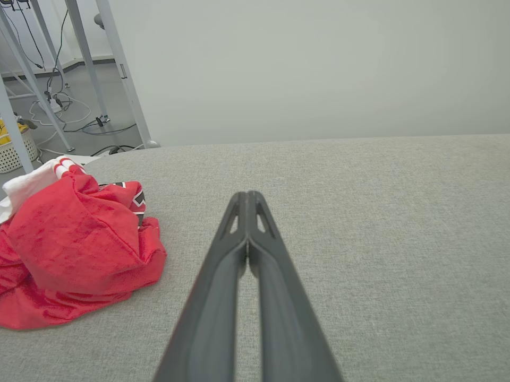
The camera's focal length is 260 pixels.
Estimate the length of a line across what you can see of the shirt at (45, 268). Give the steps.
True size ~ 13.1 cm
Edges: (10, 180), (67, 322)
Size in the image = sqrt((67 - 10)**2 + (322 - 180)**2) = 153 px
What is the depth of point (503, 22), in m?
0.479
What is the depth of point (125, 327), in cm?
21.9
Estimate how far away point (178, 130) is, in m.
0.721
